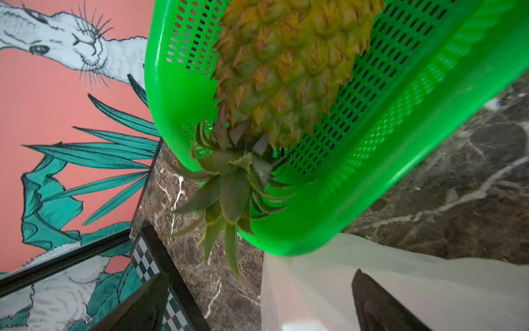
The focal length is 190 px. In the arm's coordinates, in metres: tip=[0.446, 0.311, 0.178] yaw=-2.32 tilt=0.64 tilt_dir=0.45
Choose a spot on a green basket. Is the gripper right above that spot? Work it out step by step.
Green basket: at (447, 53)
Spot straight below the gripper: (314, 216)
Error right in the image ~ 0.069 m
Error up in the image ~ 0.117 m
Image right, in the arm's axes = (cos(yaw), sin(yaw)) = (cos(-2.32), sin(-2.32)) = (-0.681, -0.732)
Image up, in the arm's axes = (-sin(yaw), cos(yaw)) = (0.732, -0.681)
Move = error right * image right + error up * image up = 0.069 * (-0.681, -0.732) + 0.117 * (0.732, -0.681) = (0.039, -0.130) m
Target = tip + move = (0.446, 0.311) + (0.039, -0.130) = (0.485, 0.181) m
Length of the move = sqrt(0.039**2 + (-0.130)**2) = 0.136 m
Lined up (within 0.02 m)? 0.136 >= 0.02, so no
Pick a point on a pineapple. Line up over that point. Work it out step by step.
Pineapple: at (289, 45)
Spot straight below the gripper: (314, 216)
Error right in the image ~ -0.015 m
Error up in the image ~ 0.114 m
Image right, in the arm's axes = (cos(yaw), sin(yaw)) = (cos(-2.32), sin(-2.32)) = (-0.681, -0.732)
Image up, in the arm's axes = (-sin(yaw), cos(yaw)) = (0.732, -0.681)
Move = error right * image right + error up * image up = -0.015 * (-0.681, -0.732) + 0.114 * (0.732, -0.681) = (0.094, -0.067) m
Target = tip + move = (0.446, 0.311) + (0.094, -0.067) = (0.540, 0.244) m
Length of the move = sqrt(0.094**2 + (-0.067)**2) = 0.115 m
Already lined up (within 0.02 m)? 0.115 >= 0.02, so no
